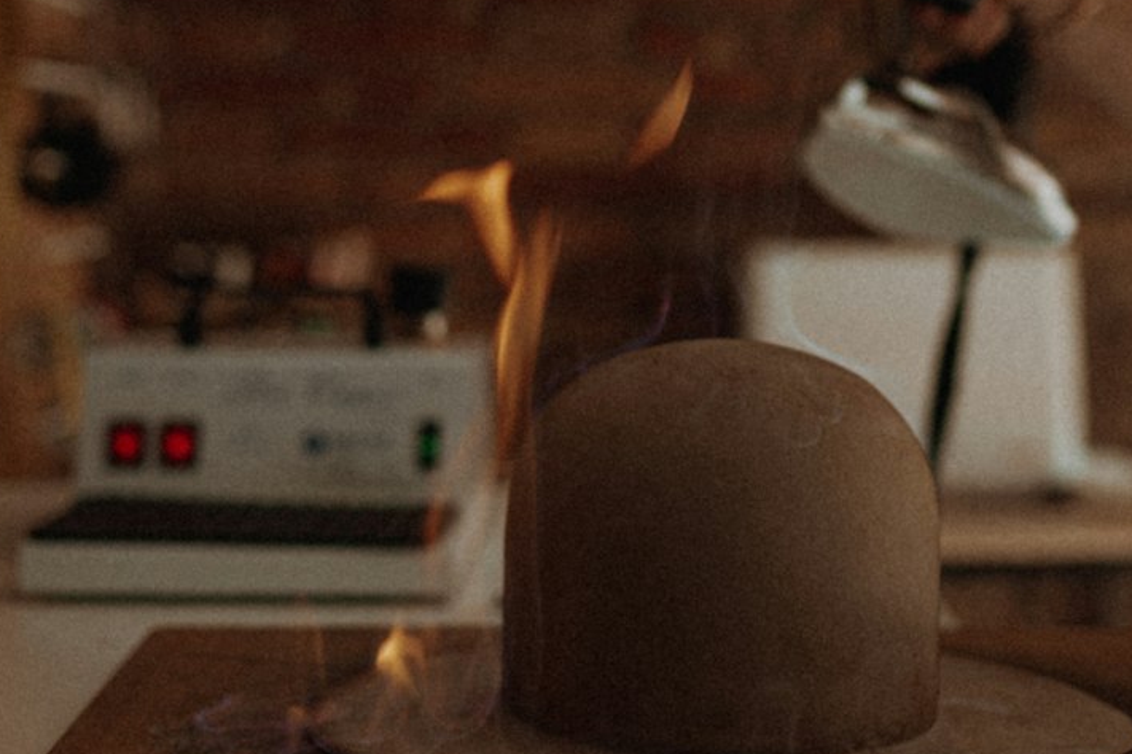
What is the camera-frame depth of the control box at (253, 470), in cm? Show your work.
Edges: (22, 541), (484, 544)
True span parallel to the image plane ≈ 34.2 cm
Span in pixels = √((484 − 22)² + (544 − 541)²) = 462 px
Focal length ≈ 1990 px
Distance from the camera = focal length × true span ÷ span in pixels = 1990 × 34.2 ÷ 462 = 147.3 cm
